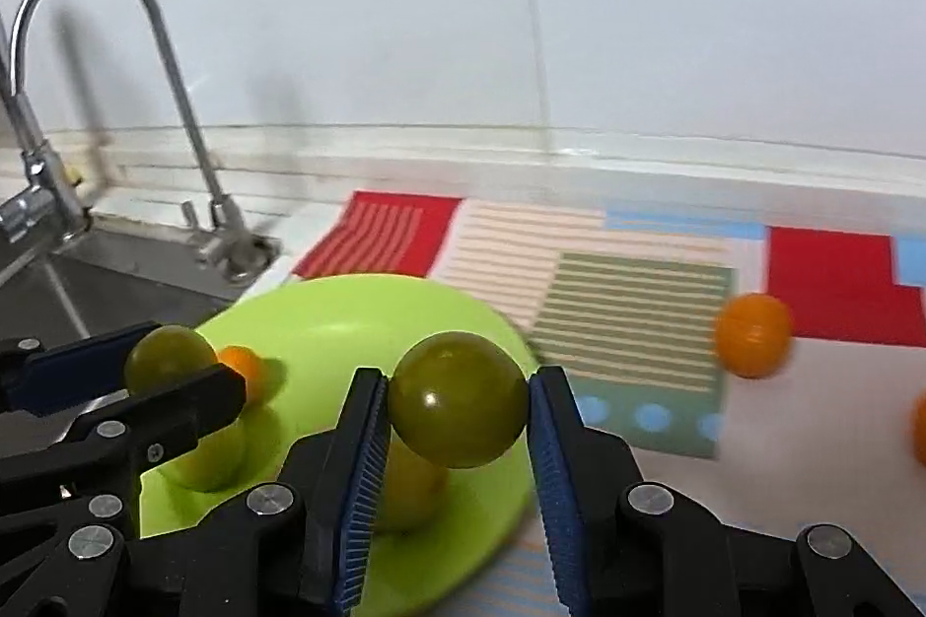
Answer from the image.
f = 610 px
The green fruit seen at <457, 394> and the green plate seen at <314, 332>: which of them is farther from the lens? green plate
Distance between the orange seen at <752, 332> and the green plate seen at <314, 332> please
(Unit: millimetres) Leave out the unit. 234
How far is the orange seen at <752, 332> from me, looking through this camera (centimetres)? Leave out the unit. 25.7
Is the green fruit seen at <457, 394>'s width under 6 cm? yes
